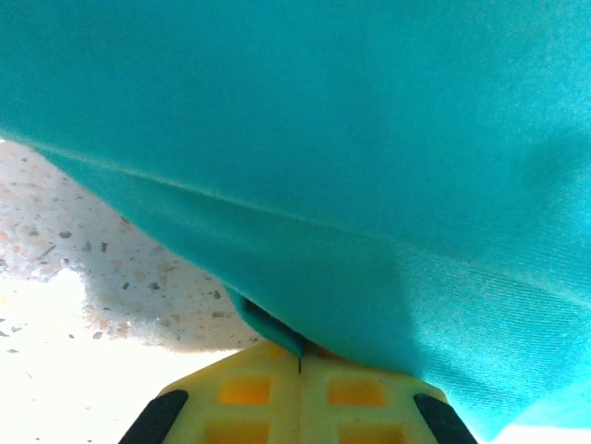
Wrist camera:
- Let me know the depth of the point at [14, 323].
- 7.7 cm
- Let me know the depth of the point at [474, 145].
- 6.7 cm
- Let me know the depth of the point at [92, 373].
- 8.7 cm
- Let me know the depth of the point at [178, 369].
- 9.4 cm
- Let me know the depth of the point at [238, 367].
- 7.1 cm
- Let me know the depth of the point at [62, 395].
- 8.7 cm
